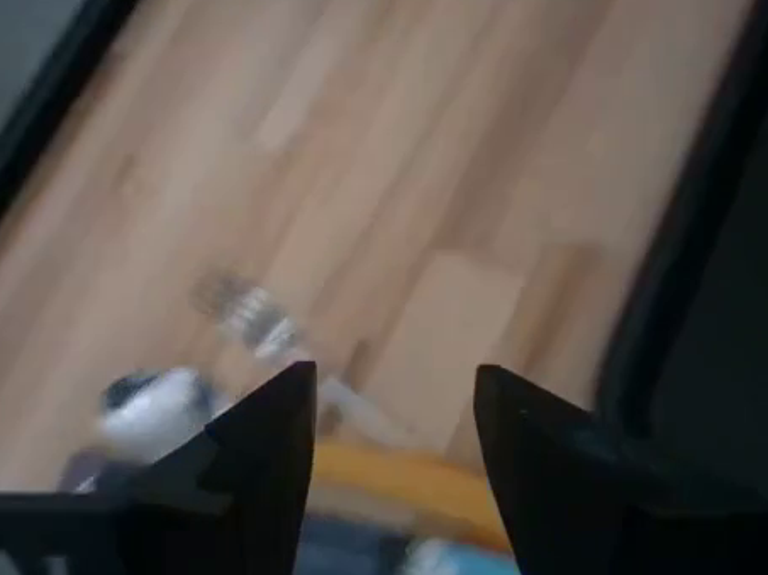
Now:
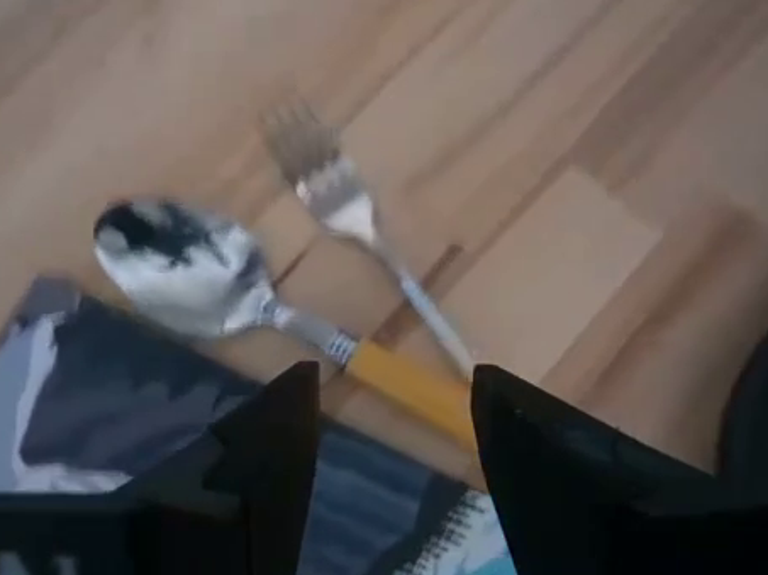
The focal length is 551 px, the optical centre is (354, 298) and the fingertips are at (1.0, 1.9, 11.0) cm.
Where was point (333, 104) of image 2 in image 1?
[247, 258]
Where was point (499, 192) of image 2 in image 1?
[386, 288]
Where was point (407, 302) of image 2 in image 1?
[329, 405]
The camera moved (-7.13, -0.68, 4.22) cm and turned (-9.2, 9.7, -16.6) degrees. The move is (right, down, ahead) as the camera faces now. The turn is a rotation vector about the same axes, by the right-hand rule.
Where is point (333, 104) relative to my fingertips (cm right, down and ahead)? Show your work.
Match in image 1: (247, 258)
Lens distortion: small
Corrected for the turn = (247, 258) rotated by (9.2, -9.7, 16.6) degrees = (173, 118)
Parallax in x = 173 - 333 = -160 px
Pixels from centre = 173 - 354 = -181 px
Depth = (focal length * move right - pixels from centre * move ahead) / parallax = (551 * (-7.13) - (-181) * 4.22) / (-160) = (-3928.63 - (-763.82)) / (-160) = -3164.81 / (-160) = 19.8 cm
Right of the camera = (x - centre x) * depth / focal length = (333 - 354) * 19.8 / 551 = -0.8 cm
Down from the camera = (y - centre y) * depth / focal length = (104 - 298) * 19.8 / 551 = -7.0 cm
Offset = (right, down, depth) - fingertips = (-0.8, -7.0, 19.8) - (1.0, 1.9, 11.0) = (-1.8, -8.9, 8.8) cm
If I closed now, would that point be between the fingertips? no
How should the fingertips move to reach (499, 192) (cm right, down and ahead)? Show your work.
Match in image 1: (386, 288)
Lens distortion: small
Corrected for the turn = (386, 288) rotated by (9.2, -9.7, 16.6) degrees = (308, 195)
Parallax in x = 308 - 499 = -191 px
Pixels from centre = 308 - 354 = -46 px
Depth = (focal length * move right - pixels from centre * move ahead) / parallax = (551 * (-7.13) - (-46) * 4.22) / (-191) = (-3928.63 - (-194.12)) / (-191) = -3734.51 / (-191) = 19.6 cm
Right of the camera = (x - centre x) * depth / focal length = (499 - 354) * 19.6 / 551 = 5.2 cm
Down from the camera = (y - centre y) * depth / focal length = (192 - 298) * 19.6 / 551 = -3.8 cm
Offset = (right, down, depth) - fingertips = (5.2, -3.8, 19.6) - (1.0, 1.9, 11.0) = (4.2, -5.7, 8.6) cm
If I closed now, would that point be between the fingertips? no
